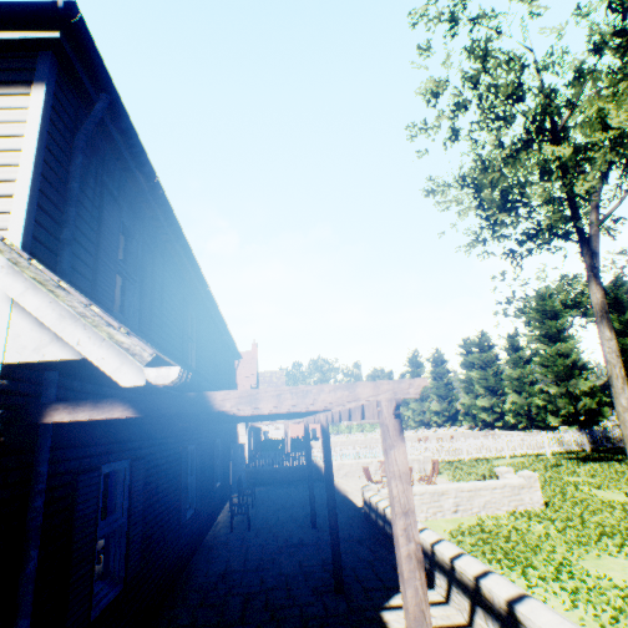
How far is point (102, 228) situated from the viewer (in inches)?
196

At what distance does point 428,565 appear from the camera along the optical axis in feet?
24.9

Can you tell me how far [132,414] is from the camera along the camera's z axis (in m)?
3.30

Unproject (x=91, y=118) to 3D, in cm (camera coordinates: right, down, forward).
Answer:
(-257, -225, 432)

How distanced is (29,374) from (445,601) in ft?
23.3

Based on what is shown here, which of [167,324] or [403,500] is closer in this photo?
[403,500]

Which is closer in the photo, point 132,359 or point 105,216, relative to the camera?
point 132,359

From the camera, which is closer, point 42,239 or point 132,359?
point 132,359

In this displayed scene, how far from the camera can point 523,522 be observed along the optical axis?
11552mm

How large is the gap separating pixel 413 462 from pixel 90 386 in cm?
2087

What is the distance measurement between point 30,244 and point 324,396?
297 cm

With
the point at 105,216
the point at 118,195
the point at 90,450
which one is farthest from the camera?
the point at 118,195

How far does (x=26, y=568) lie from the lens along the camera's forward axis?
10.4 feet

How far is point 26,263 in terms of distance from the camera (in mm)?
3069

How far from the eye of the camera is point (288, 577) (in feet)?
27.0

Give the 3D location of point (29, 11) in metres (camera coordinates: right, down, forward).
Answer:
(-2.72, -2.88, 3.48)

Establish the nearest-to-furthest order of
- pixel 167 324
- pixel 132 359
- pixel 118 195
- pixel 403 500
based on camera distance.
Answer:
pixel 132 359, pixel 403 500, pixel 118 195, pixel 167 324

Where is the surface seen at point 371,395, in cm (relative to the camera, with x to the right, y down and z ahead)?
(49, 70, 355)

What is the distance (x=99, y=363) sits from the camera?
3011 millimetres

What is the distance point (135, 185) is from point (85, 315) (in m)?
4.00

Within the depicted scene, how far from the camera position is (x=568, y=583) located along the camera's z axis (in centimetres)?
788

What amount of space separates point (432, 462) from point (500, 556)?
23.4ft

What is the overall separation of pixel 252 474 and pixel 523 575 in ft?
51.1
